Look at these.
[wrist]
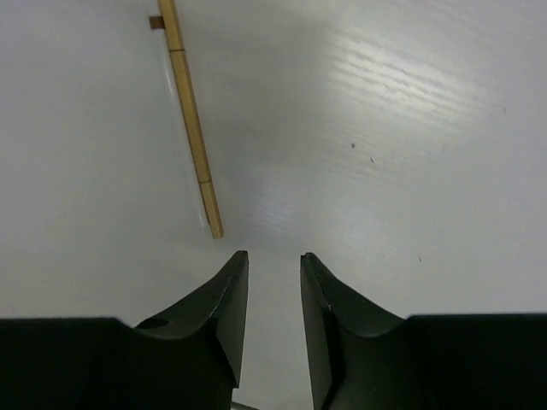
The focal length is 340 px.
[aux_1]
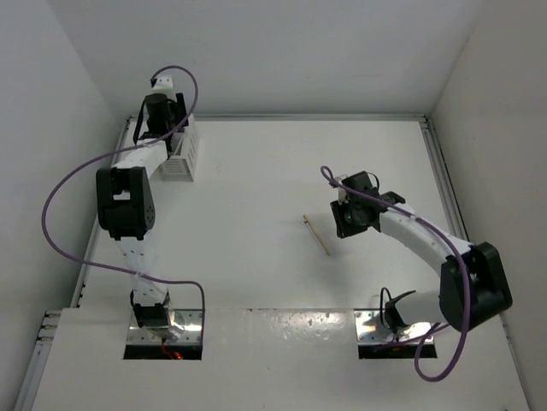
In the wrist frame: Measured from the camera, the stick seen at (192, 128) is 19.0 centimetres away.
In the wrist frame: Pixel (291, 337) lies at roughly 25.5 centimetres from the camera.
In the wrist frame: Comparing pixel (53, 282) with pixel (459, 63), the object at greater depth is pixel (53, 282).
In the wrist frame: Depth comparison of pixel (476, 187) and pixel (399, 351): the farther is pixel (476, 187).
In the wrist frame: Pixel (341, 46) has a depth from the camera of 17.2 centimetres.
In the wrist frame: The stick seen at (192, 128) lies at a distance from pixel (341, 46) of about 9.2 centimetres.
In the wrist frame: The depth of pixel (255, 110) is 18.8 centimetres.
